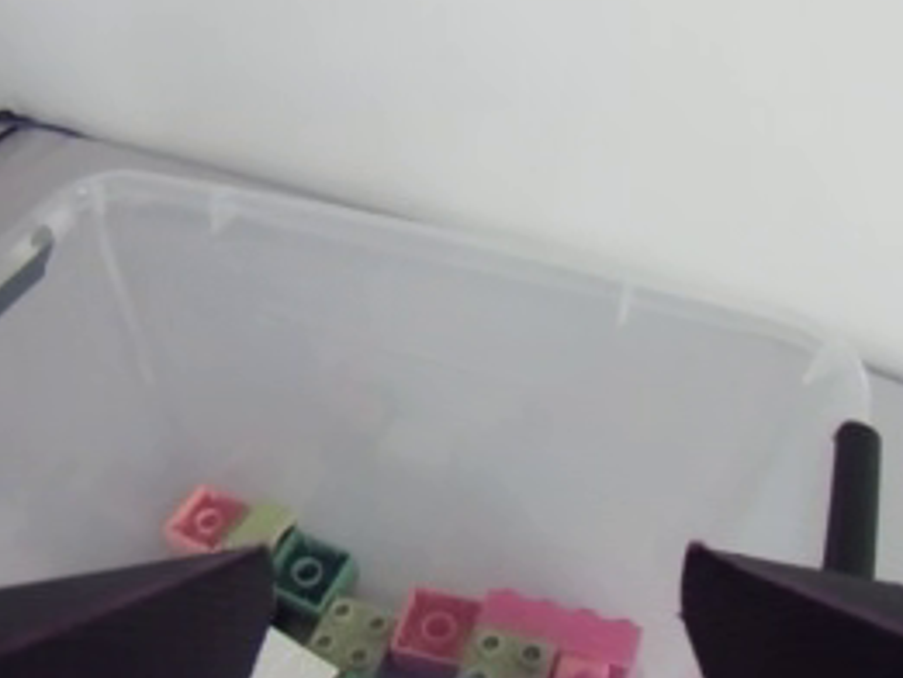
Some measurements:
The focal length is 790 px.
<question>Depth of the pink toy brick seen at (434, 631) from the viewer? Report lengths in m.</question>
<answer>0.310 m</answer>
